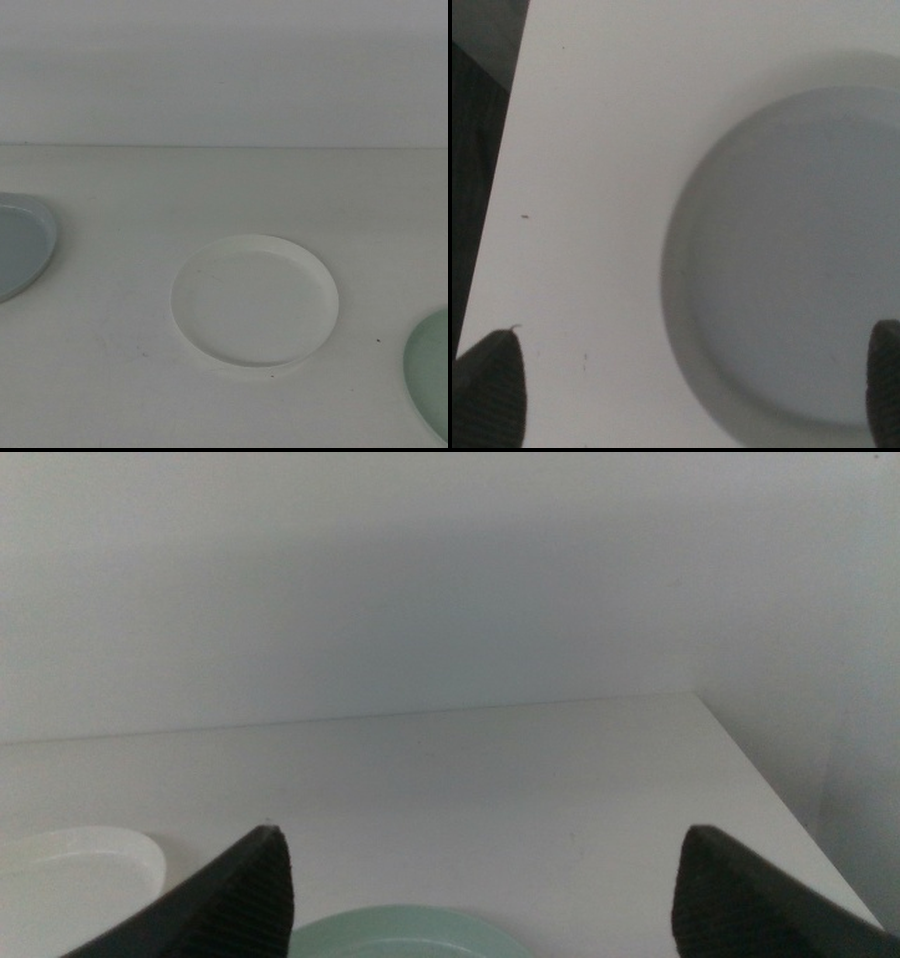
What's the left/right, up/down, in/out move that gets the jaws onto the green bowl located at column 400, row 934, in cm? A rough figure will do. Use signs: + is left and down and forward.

+3, +17, +19

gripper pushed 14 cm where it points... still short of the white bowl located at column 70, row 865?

yes

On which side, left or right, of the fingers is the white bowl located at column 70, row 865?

left

